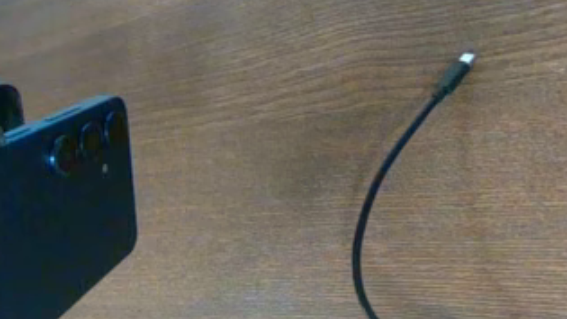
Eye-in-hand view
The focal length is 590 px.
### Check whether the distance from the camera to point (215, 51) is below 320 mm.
No.

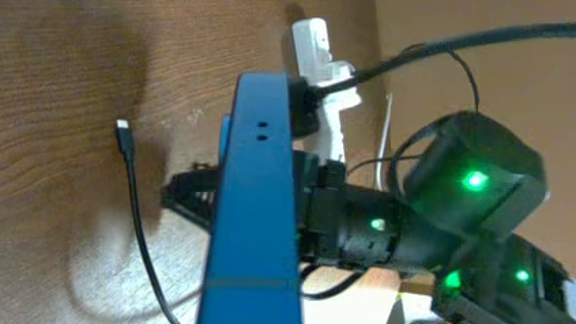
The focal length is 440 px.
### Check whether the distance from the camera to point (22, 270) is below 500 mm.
Yes.

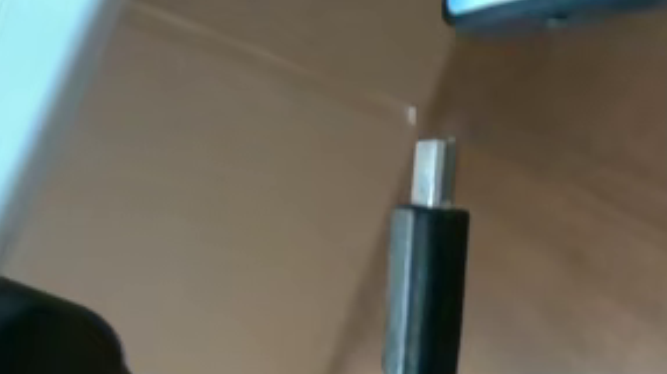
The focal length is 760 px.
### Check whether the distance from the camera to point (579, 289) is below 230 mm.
No.

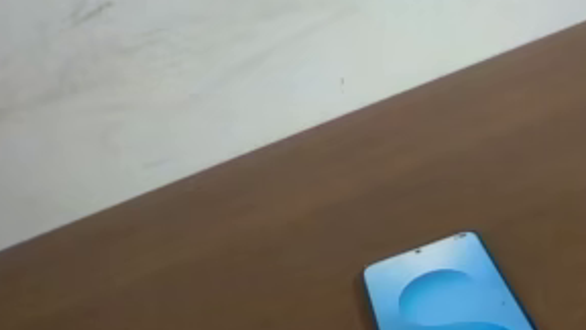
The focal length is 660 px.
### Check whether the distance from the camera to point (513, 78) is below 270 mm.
No.

